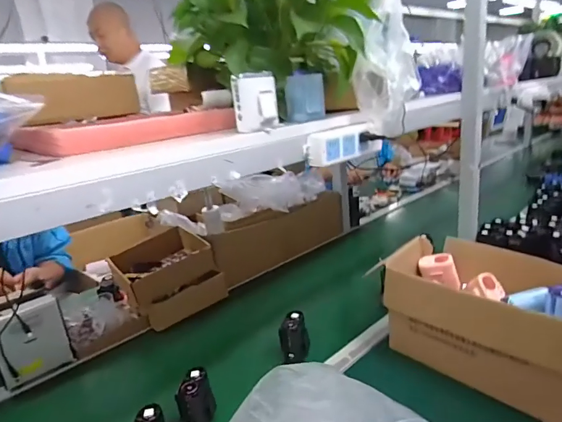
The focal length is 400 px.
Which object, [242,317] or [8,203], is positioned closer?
[8,203]

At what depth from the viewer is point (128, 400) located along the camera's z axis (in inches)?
32.55

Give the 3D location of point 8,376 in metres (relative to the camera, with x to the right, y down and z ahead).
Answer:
(-0.503, 0.306, 0.745)

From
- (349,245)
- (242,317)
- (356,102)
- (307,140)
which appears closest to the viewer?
(307,140)

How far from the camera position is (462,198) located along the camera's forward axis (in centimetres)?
106.5

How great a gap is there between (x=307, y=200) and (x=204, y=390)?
79.8 cm

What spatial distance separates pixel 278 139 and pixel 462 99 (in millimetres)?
628

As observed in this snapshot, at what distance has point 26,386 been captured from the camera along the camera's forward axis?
77.6 cm

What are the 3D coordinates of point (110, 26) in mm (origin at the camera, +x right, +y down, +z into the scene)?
(-800, -866, 1892)

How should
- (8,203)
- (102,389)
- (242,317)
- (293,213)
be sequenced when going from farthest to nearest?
(293,213)
(242,317)
(102,389)
(8,203)

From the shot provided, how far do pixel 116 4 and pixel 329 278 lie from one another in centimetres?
159.3

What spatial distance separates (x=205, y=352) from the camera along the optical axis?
3.020 ft

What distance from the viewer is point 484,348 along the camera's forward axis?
25.02 inches

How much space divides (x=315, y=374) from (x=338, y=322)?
625 millimetres

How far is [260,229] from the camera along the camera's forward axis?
4.033 feet

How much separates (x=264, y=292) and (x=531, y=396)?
701 millimetres

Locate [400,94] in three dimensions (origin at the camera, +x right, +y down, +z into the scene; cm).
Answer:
(19.9, -19.3, 67.1)

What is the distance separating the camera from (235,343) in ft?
3.15

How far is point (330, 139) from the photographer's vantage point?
65.4 centimetres

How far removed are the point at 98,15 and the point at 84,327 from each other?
1.54m

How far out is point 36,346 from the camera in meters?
0.77

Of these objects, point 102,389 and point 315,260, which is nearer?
point 102,389

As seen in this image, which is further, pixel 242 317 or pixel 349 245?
pixel 349 245
